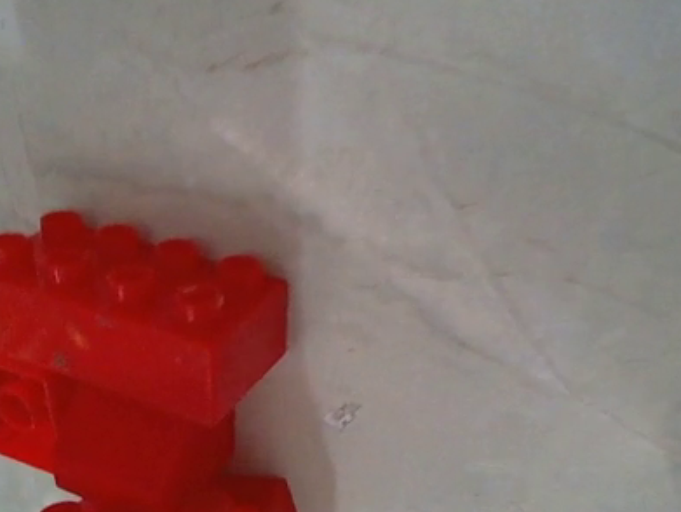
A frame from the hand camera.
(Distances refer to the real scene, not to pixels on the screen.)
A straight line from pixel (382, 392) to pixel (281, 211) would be 5 centimeters long.
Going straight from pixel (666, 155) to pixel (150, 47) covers 10 centimeters.
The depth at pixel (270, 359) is 15 centimeters.
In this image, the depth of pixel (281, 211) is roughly 14 centimeters.
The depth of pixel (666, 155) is 11 centimeters.
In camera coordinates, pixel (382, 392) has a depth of 15 centimeters.
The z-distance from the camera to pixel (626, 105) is 11 centimeters.
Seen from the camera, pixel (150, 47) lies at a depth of 14 centimeters.
